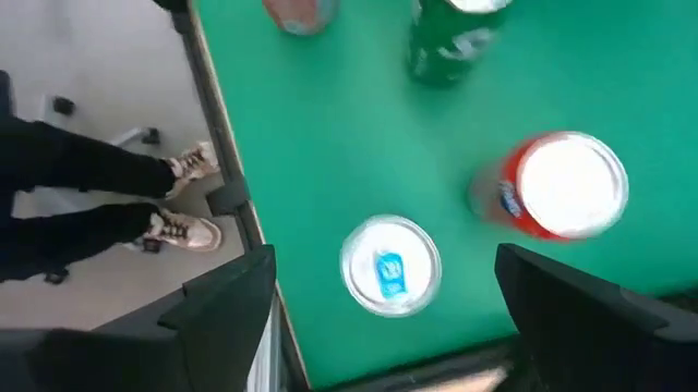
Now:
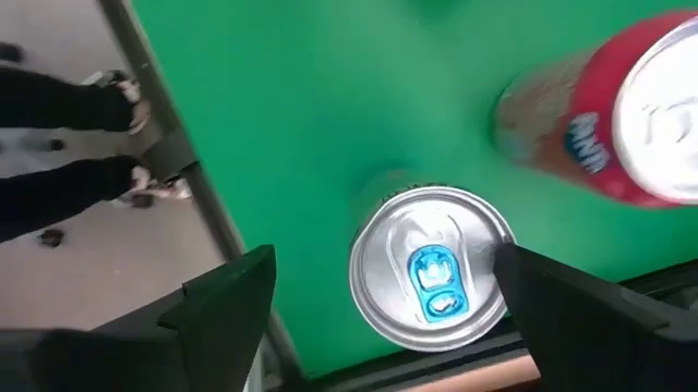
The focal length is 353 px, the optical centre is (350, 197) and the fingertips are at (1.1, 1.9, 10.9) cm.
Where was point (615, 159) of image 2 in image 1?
[525, 209]
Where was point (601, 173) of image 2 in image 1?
[521, 217]
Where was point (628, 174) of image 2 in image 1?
[534, 218]
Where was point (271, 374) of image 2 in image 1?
[283, 387]
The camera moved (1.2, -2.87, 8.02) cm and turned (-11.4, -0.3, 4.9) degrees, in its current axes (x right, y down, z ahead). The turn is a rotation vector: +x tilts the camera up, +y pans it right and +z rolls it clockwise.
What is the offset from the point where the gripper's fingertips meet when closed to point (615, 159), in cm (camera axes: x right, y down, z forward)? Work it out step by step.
Match in image 1: (525, 209)
Lens distortion: small
Without the rotation = (525, 209) rotated by (11.4, 0.3, -4.9) degrees = (528, 123)
Disparity in x = 528 - 615 = -87 px
Pixels from centre = 528 - 350 = 178 px
Depth = (focal length × move right - pixels from centre × move ahead) / disparity = (353 × 1.2 - 178 × 8.02) / (-87) = (423.6 - 1427.56) / (-87) = -1003.96 / (-87) = 11.5 cm
Right of the camera = (x - centre x) × depth / focal length = (615 - 350) × 11.5 / 353 = 8.6 cm
Down from the camera = (y - centre y) × depth / focal length = (159 - 197) × 11.5 / 353 = -1.2 cm
From the fingertips = (right, down, depth) - fingertips = (8.6, -1.2, 11.5) - (1.1, 1.9, 10.9) = (7.5, -3.1, 0.6) cm
Between the fingers? no
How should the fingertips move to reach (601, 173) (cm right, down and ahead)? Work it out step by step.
Match in image 1: (521, 217)
Lens distortion: small
Without the rotation = (521, 217) rotated by (11.4, 0.3, -4.9) degrees = (524, 131)
Disparity in x = 524 - 601 = -77 px
Pixels from centre = 524 - 350 = 174 px
Depth = (focal length × move right - pixels from centre × move ahead) / disparity = (353 × 1.2 - 174 × 8.02) / (-77) = (423.6 - 1395.48) / (-77) = -971.88 / (-77) = 12.6 cm
Right of the camera = (x - centre x) × depth / focal length = (601 - 350) × 12.6 / 353 = 9.0 cm
Down from the camera = (y - centre y) × depth / focal length = (173 - 197) × 12.6 / 353 = -0.9 cm
From the fingertips = (right, down, depth) - fingertips = (9.0, -0.9, 12.6) - (1.1, 1.9, 10.9) = (7.9, -2.8, 1.7) cm
Between the fingers? no
